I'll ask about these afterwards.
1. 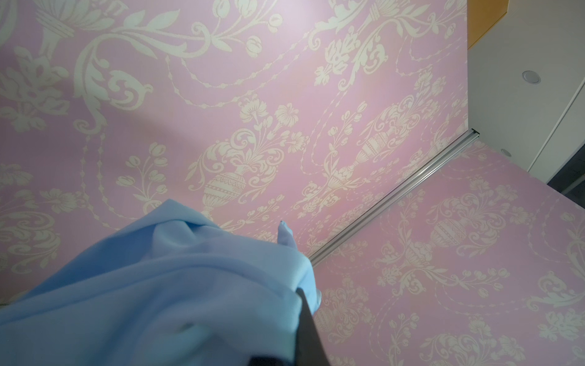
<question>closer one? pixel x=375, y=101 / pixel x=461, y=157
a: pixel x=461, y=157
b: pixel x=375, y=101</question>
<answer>b</answer>
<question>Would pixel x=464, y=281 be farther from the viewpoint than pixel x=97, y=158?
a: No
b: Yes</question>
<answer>b</answer>
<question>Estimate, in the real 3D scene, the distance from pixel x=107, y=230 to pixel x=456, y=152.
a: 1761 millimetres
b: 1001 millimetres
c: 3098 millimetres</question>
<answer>b</answer>
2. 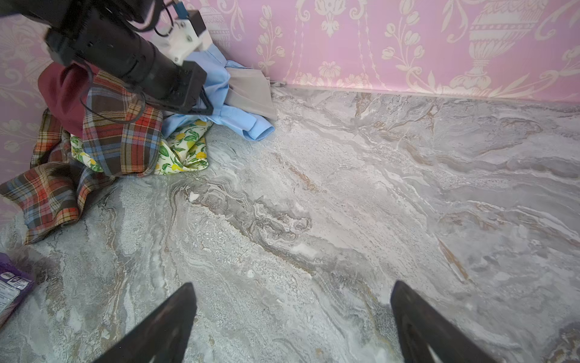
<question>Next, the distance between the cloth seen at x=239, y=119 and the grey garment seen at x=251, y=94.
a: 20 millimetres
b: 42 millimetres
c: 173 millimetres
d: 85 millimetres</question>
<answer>d</answer>
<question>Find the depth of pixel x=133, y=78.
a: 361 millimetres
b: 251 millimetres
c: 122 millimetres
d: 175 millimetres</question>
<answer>b</answer>
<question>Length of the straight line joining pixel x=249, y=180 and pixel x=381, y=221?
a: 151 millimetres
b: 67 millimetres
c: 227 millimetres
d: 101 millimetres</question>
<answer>c</answer>
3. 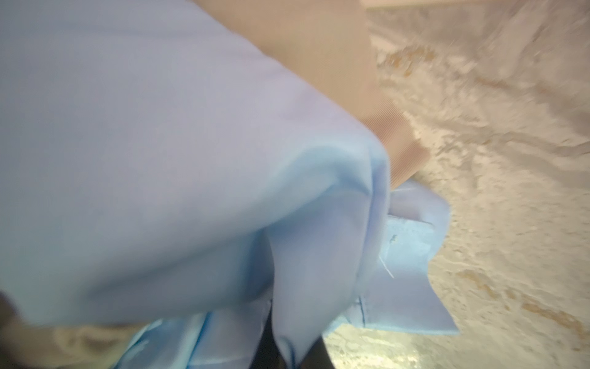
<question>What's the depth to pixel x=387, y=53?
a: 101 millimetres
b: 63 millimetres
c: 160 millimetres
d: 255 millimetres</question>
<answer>c</answer>
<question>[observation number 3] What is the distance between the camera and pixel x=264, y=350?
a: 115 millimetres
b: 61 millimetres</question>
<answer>b</answer>
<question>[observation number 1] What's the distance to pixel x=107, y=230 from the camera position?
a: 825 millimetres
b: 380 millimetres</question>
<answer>b</answer>
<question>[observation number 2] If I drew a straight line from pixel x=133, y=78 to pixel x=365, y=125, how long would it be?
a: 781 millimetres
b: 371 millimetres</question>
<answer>b</answer>
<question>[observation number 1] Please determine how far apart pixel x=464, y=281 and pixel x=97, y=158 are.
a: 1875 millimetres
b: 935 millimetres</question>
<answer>b</answer>
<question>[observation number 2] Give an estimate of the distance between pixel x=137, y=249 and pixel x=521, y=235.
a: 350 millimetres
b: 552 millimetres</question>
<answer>b</answer>
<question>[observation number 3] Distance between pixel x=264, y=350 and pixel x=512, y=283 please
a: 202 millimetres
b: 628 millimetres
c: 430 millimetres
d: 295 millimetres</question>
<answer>a</answer>
